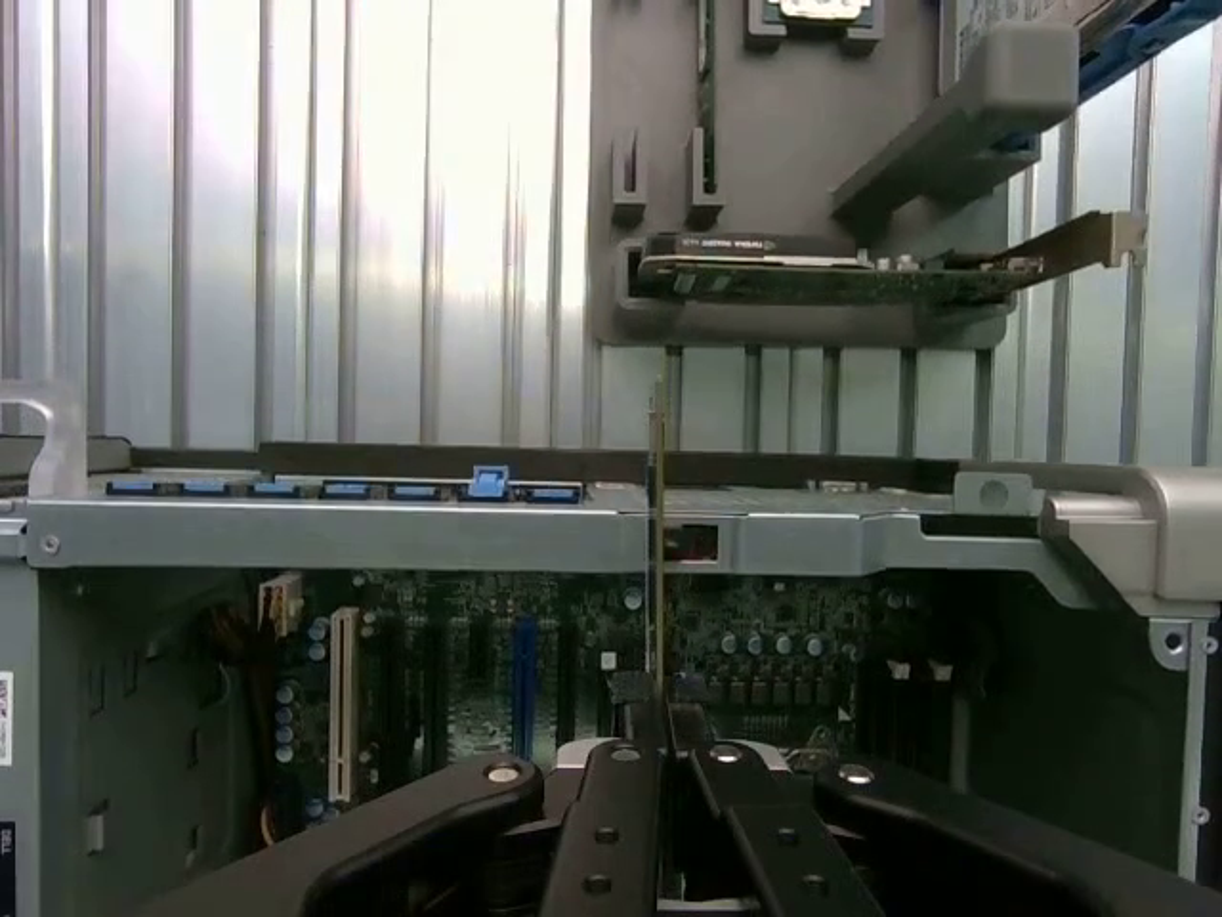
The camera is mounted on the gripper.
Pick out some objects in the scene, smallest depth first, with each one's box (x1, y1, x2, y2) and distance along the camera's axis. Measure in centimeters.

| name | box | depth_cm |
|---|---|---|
| gray plastic holder | [832, 23, 1079, 241] | 23.0 |
| gray plastic holder | [685, 126, 726, 231] | 34.2 |
| gray plastic holder | [611, 130, 647, 227] | 34.5 |
| green motherboard | [260, 571, 951, 835] | 34.7 |
| gray plastic holder | [743, 0, 886, 55] | 35.0 |
| gray plastic holder | [613, 239, 1012, 350] | 36.0 |

